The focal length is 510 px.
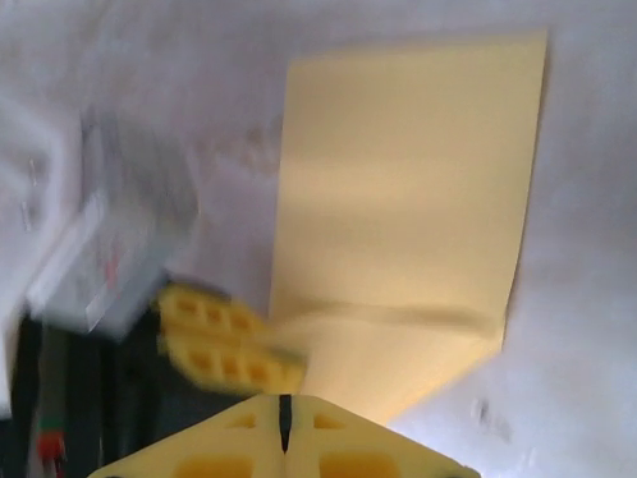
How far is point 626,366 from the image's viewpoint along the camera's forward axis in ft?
0.45

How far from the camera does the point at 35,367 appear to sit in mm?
135

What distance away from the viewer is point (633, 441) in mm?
135

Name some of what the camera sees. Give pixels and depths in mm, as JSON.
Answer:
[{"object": "paper", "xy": [406, 177], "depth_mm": 175}]

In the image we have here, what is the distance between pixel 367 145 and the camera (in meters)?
0.18

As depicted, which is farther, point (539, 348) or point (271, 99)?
point (271, 99)

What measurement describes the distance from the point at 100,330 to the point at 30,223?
0.155 feet

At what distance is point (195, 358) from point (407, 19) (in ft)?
0.45

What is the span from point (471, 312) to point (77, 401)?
0.12m

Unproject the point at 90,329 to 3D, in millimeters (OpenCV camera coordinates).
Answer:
(-68, 27, 146)

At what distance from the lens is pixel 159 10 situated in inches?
10.57

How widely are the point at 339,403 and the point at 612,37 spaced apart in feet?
0.48

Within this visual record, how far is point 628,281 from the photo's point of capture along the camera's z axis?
13.6 centimetres

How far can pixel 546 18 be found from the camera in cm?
14.9

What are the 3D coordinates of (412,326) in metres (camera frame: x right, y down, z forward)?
(0.031, 0.030, 0.173)

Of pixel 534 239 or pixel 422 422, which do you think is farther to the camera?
pixel 422 422

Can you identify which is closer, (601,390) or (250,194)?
(601,390)

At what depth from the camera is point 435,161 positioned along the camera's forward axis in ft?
0.55
